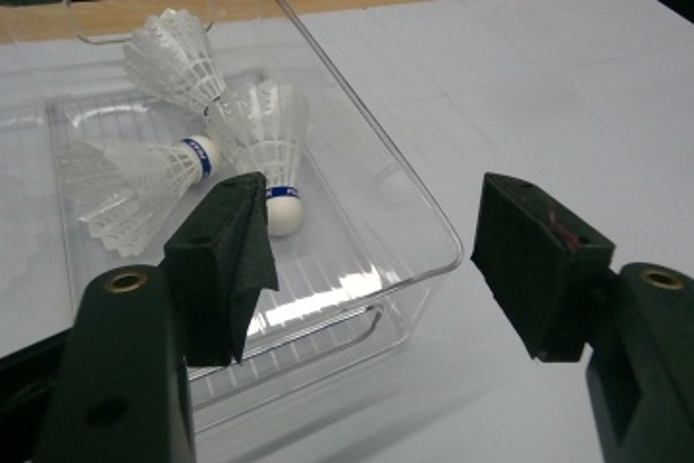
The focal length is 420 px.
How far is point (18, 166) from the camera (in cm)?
24.9
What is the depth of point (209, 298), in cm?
7.9
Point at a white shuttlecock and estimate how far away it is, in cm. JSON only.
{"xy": [126, 178], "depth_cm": 18.7}
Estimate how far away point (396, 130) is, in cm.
31.9
